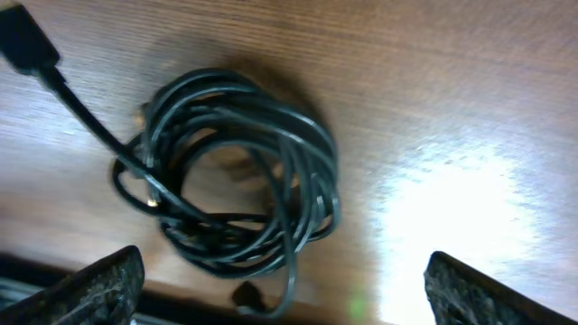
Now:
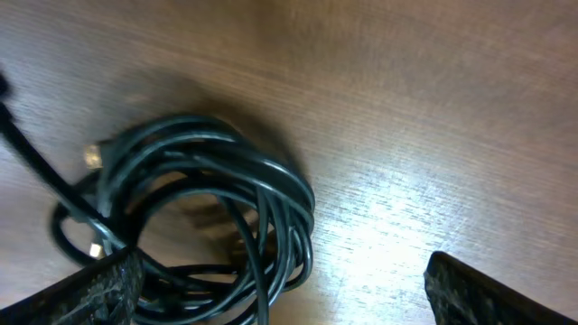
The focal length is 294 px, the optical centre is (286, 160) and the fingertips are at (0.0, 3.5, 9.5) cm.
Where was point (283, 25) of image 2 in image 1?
out of view
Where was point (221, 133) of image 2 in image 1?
[238, 84]
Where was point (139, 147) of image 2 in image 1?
[168, 104]
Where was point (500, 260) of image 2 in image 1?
[560, 207]
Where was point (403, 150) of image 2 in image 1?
[429, 89]
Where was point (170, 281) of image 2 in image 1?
[210, 224]
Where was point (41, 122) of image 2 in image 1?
[99, 94]
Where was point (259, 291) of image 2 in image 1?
[286, 235]
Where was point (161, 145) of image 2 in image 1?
[185, 100]
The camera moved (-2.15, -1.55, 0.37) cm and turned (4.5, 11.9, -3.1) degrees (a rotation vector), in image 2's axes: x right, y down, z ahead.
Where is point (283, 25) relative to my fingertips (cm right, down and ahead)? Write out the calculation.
In image 1: out of view, so can't triangulate
Depth by eye ≈ 13.6 cm
Right of the camera = (x - centre x) * depth / focal length = (283 - 286) * 13.6 / 294 = -0.1 cm
Down from the camera = (y - centre y) * depth / focal length = (25 - 160) * 13.6 / 294 = -6.2 cm
From the fingertips = (right, down, depth) - fingertips = (-0.1, -6.2, 13.6) - (0.0, 3.5, 9.5) = (-0.1, -9.7, 4.1) cm
Between the fingers? no
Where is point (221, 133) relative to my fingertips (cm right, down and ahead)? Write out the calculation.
In image 1: (238, 84)
Lens distortion: small
Corrected for the turn = (238, 84) rotated by (-4.5, -11.9, 3.1) degrees = (177, 100)
Disparity in x = 177 - 221 = -44 px
Pixels from centre = 177 - 286 = -109 px
Depth = (focal length * move right - pixels from centre * move ahead) / disparity = (294 * (-2.15) - (-109) * 0.37) / (-44) = (-632.1 - (-40.33)) / (-44) = -591.77 / (-44) = 13.4 cm
Right of the camera = (x - centre x) * depth / focal length = (221 - 286) * 13.4 / 294 = -3.0 cm
Down from the camera = (y - centre y) * depth / focal length = (133 - 160) * 13.4 / 294 = -1.2 cm
From the fingertips = (right, down, depth) - fingertips = (-3.0, -1.2, 13.4) - (0.0, 3.5, 9.5) = (-3.0, -4.7, 3.9) cm
Between the fingers? no
